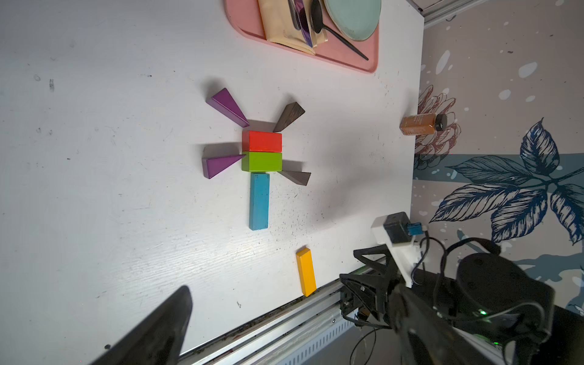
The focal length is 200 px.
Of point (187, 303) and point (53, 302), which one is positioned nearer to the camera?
point (187, 303)

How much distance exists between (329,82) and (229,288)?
41.9 cm

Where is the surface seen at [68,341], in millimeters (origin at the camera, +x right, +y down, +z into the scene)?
(-254, 175, 234)

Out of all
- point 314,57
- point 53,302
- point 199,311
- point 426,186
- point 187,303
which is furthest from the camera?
point 426,186

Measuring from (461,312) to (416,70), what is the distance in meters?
0.657

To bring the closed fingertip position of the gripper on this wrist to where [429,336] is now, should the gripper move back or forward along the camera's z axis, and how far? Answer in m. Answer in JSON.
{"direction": "back", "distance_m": 0.025}

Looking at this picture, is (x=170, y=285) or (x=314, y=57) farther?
(x=314, y=57)

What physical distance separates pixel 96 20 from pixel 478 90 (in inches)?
33.83

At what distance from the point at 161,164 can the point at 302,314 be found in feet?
1.291

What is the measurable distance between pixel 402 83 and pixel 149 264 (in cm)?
72.7

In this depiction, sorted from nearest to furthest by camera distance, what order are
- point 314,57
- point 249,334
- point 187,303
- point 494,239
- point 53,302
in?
point 187,303
point 53,302
point 249,334
point 314,57
point 494,239

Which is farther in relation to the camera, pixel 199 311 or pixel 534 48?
pixel 534 48

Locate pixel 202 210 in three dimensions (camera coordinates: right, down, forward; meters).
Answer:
(-0.133, 0.046, 0.308)

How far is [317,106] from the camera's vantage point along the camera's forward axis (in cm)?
42.4

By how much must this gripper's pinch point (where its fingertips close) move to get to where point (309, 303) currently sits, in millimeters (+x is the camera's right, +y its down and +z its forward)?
(41, 209, 360)

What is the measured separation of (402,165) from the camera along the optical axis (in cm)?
65.1

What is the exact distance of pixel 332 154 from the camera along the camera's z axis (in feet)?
1.519

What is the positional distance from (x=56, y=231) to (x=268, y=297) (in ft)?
1.027

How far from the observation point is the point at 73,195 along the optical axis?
22.7cm

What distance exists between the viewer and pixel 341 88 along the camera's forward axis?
462 mm

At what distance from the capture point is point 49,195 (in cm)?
21.6

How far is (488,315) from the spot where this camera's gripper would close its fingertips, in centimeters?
23.4

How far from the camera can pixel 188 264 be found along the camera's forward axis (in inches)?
11.94

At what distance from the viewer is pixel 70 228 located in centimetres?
22.8

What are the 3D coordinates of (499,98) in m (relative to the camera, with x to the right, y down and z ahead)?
(0.582, -0.208, 0.570)

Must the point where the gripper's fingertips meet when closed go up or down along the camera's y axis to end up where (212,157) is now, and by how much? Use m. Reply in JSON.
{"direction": "up", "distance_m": 0.080}

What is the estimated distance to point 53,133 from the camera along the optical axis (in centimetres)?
21.5
